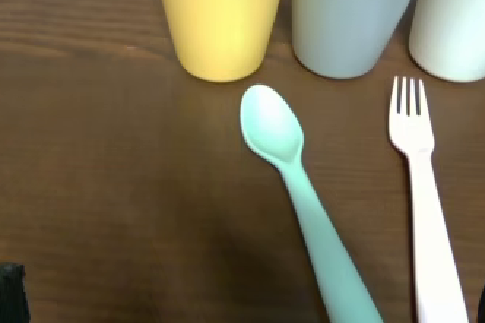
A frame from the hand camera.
To grab the pale round cup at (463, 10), should the gripper head left or right in the camera's view?
A. left
B. right
=> B.
If only the gripper can be moved, which way, left or right, should it go in the camera image to line up with the pale round cup?
A. right
B. left
=> A.
